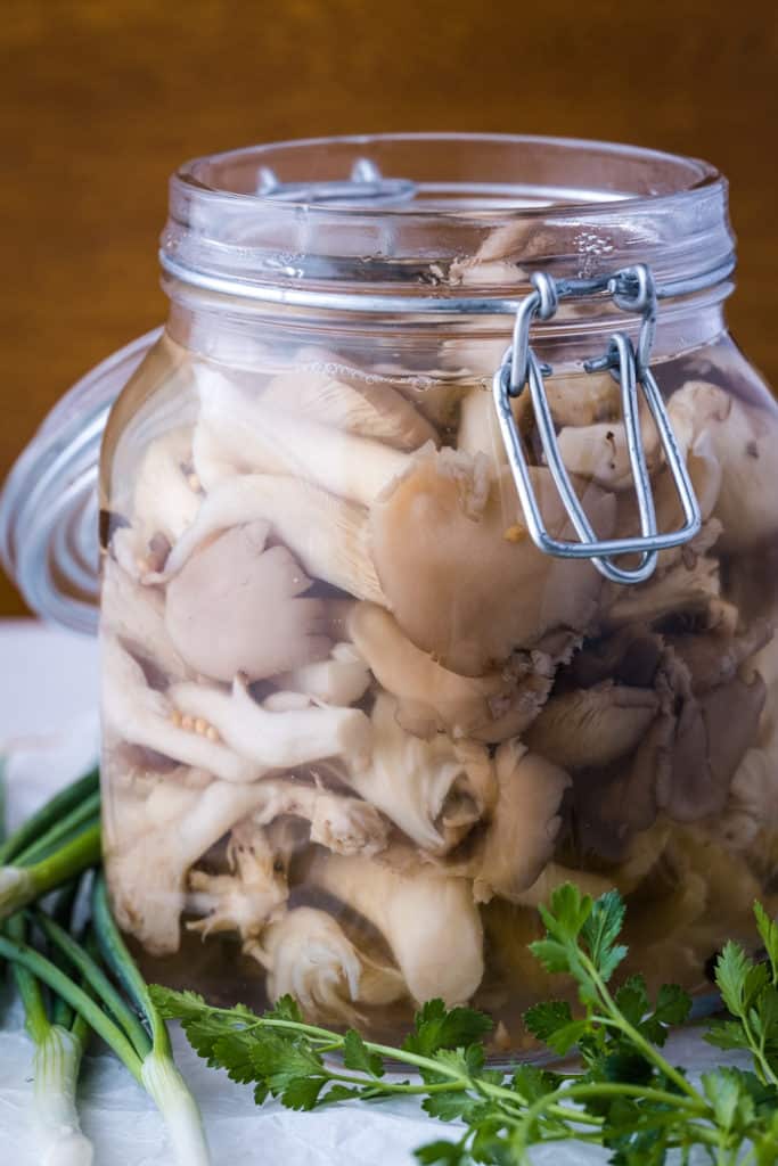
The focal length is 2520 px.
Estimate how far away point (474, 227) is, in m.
0.425
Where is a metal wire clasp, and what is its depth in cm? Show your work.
Pixel: (630, 378)
Edge pixels: (572, 280), (621, 581)
Size in pixels = √((621 - 572)² + (581 - 280)²) = 305 px
Real size ≈ 5.1 cm
Distance = focal length × real size / size in pixels = 2520 × 5.1 / 305 = 42.1 cm
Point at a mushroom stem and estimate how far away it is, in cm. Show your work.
Pixel: (275, 728)
Edge pixels: (172, 699), (368, 746)
Size in pixels = √((368 - 172)² + (746 - 699)²) = 202 px
Real size ≈ 3.5 cm
Distance = focal length × real size / size in pixels = 2520 × 3.5 / 202 = 43.7 cm
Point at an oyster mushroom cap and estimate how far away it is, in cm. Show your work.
Pixel: (478, 563)
Edge pixels: (371, 518), (595, 612)
Size in pixels = √((595 - 371)² + (612 - 518)²) = 243 px
Real size ≈ 4.1 cm
Distance = focal length × real size / size in pixels = 2520 × 4.1 / 243 = 42.5 cm
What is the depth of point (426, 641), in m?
0.425
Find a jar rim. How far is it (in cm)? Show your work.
Pixel: (440, 216)
Edge pixels: (169, 222), (725, 207)
Size in pixels = √((725 - 169)² + (222 - 207)²) = 556 px
Real size ≈ 9.9 cm
Distance = focal length × real size / size in pixels = 2520 × 9.9 / 556 = 44.9 cm
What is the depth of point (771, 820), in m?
0.465
